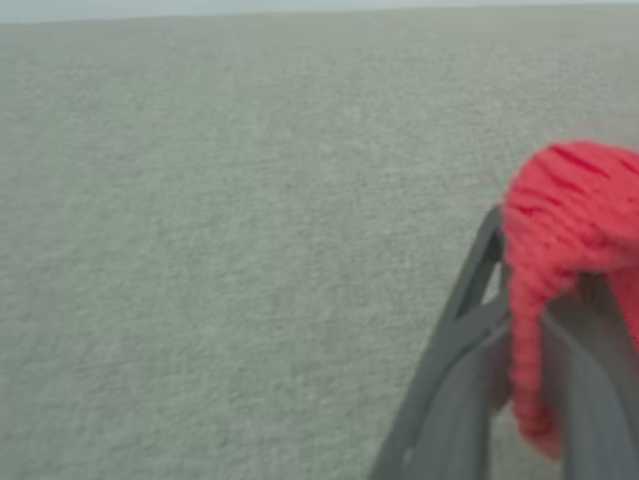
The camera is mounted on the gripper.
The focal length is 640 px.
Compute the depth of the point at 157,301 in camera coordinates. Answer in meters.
0.208 meters
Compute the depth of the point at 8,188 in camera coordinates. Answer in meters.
0.261 meters
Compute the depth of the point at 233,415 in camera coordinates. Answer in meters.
0.177 meters
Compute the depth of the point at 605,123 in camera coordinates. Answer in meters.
0.243 meters
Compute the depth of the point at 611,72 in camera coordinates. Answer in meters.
0.279 meters
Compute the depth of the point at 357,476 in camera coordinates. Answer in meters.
0.159 meters
